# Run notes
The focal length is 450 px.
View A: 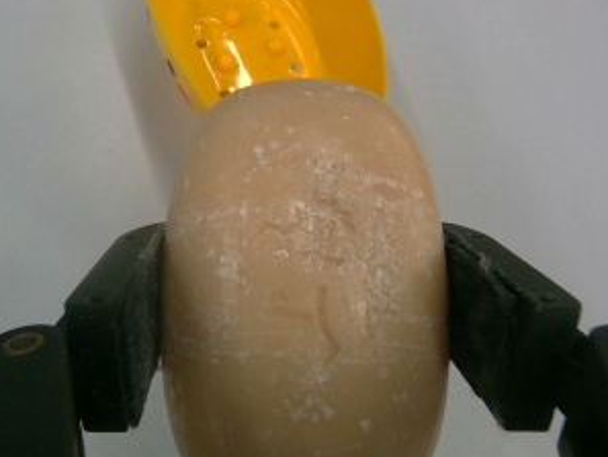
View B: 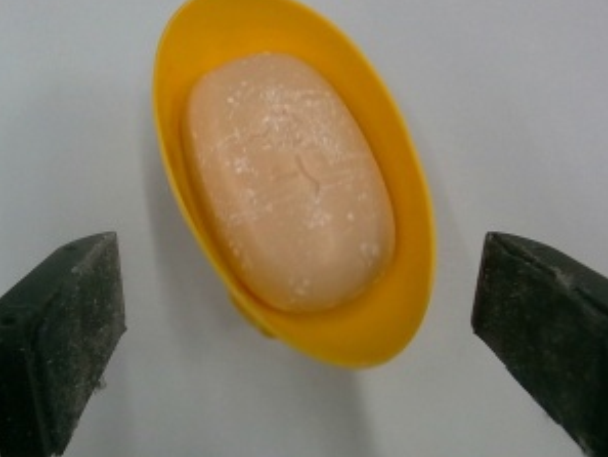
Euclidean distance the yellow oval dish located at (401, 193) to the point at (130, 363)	11.4 cm
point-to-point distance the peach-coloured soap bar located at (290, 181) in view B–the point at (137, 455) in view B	10.9 cm
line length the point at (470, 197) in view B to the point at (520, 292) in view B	11.6 cm
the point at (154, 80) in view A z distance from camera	18.8 cm
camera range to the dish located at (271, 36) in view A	19.1 cm
